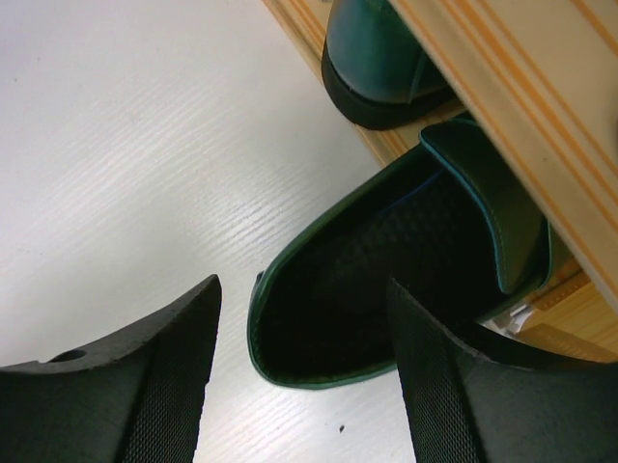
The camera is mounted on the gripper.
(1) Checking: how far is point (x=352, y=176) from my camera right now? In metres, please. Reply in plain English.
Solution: The distance from the camera to point (x=352, y=176) is 0.255 metres.
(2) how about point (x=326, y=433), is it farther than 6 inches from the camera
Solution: yes
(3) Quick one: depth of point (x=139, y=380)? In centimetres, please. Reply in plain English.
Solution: Point (x=139, y=380) is at a depth of 7.7 centimetres.
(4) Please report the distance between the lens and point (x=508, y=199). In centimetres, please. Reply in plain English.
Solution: From where the picture was taken, point (x=508, y=199) is about 14.0 centimetres away.
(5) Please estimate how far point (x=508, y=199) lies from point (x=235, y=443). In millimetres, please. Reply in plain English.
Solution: distance from point (x=508, y=199) to point (x=235, y=443) is roughly 233 millimetres
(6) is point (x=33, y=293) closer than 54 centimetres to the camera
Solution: yes
